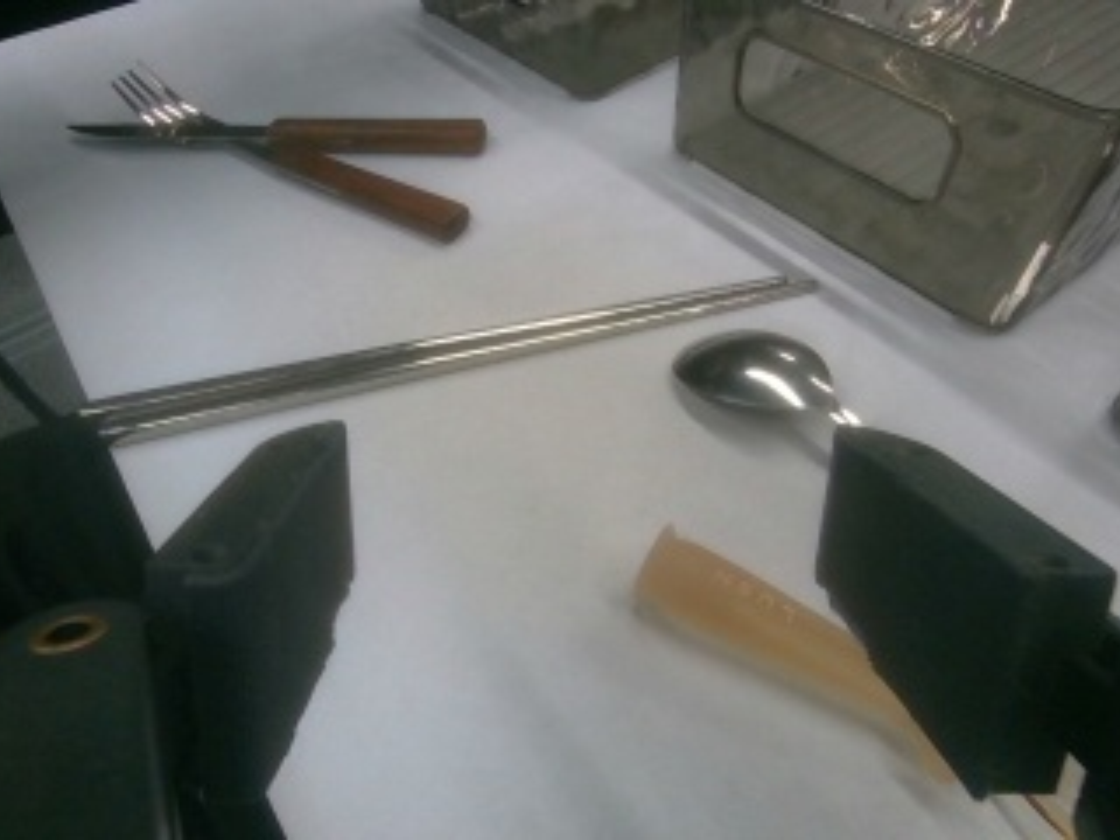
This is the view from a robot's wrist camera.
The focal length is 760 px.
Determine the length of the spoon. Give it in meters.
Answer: 0.045 metres
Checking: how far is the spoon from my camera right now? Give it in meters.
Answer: 0.230 metres
